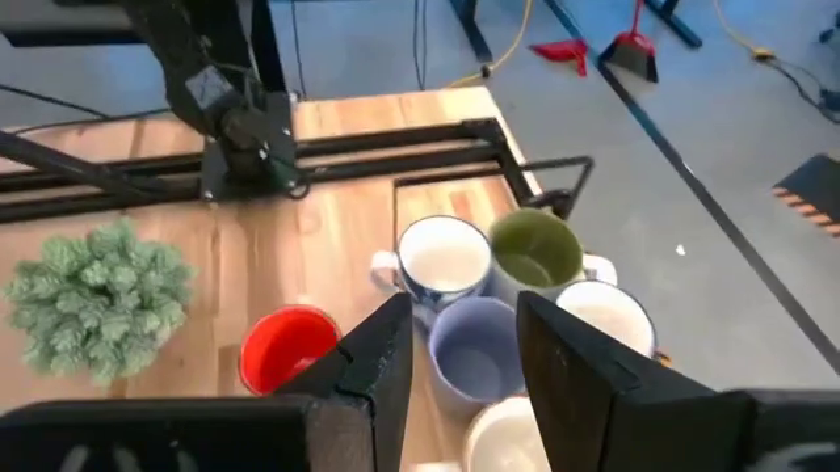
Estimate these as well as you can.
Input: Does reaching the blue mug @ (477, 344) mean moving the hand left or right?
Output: right
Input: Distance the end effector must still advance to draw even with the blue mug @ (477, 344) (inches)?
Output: 9.3 inches
